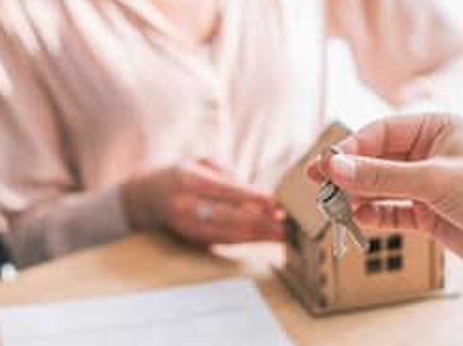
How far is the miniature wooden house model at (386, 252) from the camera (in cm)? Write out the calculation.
Endpoints: (320, 134), (444, 294)
True span ≈ 22.1 cm
Apparent span = √((444 - 320)² + (294 - 134)²) = 202 px
Focal length ≈ 1310 px
Distance = focal length · true span / apparent span = 1310 · 22.1 / 202 = 143.3 cm
